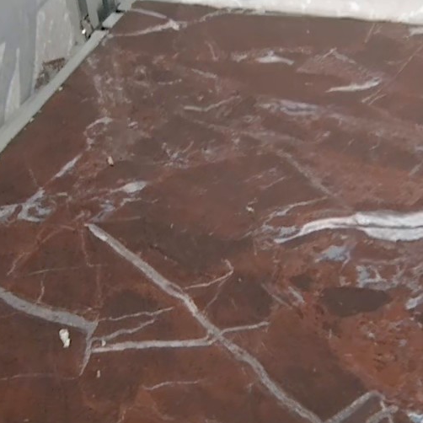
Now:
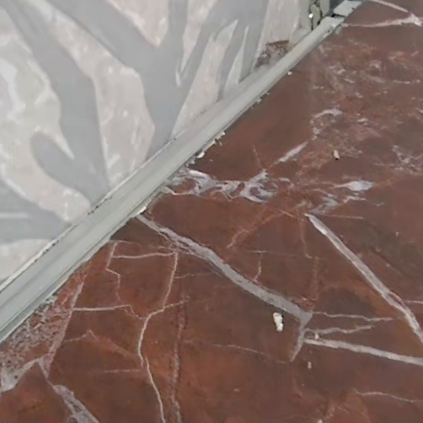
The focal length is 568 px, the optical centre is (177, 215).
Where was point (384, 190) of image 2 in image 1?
[157, 187]
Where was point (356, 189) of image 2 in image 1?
[131, 190]
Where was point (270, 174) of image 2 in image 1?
[47, 191]
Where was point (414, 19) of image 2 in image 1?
[172, 24]
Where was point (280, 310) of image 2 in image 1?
[65, 326]
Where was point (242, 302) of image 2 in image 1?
[26, 327]
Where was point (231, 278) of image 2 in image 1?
[13, 305]
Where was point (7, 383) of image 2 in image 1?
out of view
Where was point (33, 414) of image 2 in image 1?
out of view
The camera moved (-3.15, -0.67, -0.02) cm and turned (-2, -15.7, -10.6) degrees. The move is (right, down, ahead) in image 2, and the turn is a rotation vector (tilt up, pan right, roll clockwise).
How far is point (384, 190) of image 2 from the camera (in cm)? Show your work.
In image 1: (157, 187)
Lens distortion: small
Without the rotation = (157, 187) rotated by (2, 15.7, 10.6) degrees = (322, 177)
Shift in x = 322 - 384 = -62 px
Pixels from centre = 322 - 177 = 145 px
Depth = (focal length · move right - pixels from centre · move ahead) / shift = (568 · (-3.15) - 145 · (-0.02)) / (-62) = (-1789.2 - (-2.9)) / (-62) = -1786.3 / (-62) = 28.8 cm
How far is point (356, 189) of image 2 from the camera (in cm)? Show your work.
In image 1: (131, 190)
Lens distortion: small
Without the rotation = (131, 190) rotated by (2, 15.7, 10.6) degrees = (295, 176)
Shift in x = 295 - 356 = -61 px
Pixels from centre = 295 - 177 = 118 px
Depth = (focal length · move right - pixels from centre · move ahead) / shift = (568 · (-3.15) - 118 · (-0.02)) / (-61) = (-1789.2 - (-2.36)) / (-61) = -1786.84 / (-61) = 29.3 cm
